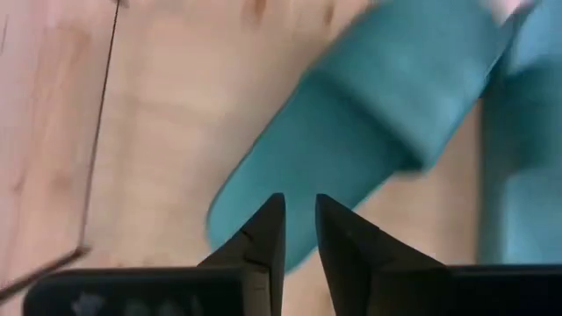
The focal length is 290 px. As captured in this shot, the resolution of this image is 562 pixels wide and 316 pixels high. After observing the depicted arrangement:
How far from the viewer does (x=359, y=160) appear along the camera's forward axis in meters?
0.18

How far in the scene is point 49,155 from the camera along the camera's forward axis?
10.60 inches

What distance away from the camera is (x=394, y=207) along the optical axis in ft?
0.75

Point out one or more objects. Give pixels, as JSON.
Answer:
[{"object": "teal slide", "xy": [369, 123]}]

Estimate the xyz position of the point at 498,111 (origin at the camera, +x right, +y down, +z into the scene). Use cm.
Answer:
(16.4, -3.3, 21.2)

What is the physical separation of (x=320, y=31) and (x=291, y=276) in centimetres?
22.0

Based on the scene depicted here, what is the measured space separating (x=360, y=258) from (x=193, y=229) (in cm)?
18.4

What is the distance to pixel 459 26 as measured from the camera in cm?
16.9

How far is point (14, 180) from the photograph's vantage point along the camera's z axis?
0.27m

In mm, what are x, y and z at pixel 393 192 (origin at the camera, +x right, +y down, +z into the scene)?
(91, 29, 227)

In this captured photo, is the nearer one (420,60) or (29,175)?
(420,60)

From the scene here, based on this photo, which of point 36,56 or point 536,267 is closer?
point 536,267

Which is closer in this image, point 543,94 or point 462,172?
point 543,94

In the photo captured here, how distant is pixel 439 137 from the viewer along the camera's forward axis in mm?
162

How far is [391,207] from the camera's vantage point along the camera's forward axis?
227 millimetres

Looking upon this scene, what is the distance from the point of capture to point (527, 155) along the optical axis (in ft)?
0.62

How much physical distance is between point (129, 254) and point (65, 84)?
17.1 centimetres
